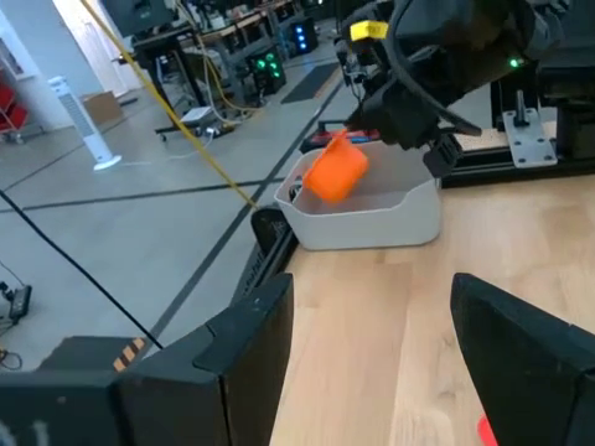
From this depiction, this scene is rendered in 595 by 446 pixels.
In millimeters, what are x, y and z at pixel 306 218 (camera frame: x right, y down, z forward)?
(12, -5, 483)

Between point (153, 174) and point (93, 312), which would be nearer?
point (93, 312)

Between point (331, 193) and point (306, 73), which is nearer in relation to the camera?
point (331, 193)

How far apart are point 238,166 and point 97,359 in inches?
70.41

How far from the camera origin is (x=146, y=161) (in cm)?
405.3

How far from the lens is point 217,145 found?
12.479 feet

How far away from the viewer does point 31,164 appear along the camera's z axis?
5119mm

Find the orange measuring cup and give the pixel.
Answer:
(335, 171)

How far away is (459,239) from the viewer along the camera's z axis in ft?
1.453

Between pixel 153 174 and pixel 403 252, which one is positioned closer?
pixel 403 252

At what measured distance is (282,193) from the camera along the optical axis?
52.4 cm

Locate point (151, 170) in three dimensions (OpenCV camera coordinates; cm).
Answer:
(-131.2, -47.8, 378.5)

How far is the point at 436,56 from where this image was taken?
13.12 inches

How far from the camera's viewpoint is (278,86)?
4867 mm

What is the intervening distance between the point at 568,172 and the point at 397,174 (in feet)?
0.702

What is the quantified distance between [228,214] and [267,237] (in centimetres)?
204.3

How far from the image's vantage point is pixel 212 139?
3.990m

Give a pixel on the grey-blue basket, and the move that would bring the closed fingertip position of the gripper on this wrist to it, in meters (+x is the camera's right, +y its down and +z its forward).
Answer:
(370, 214), offset (0.062, -0.029, 0.340)

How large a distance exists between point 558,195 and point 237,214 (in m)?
2.201
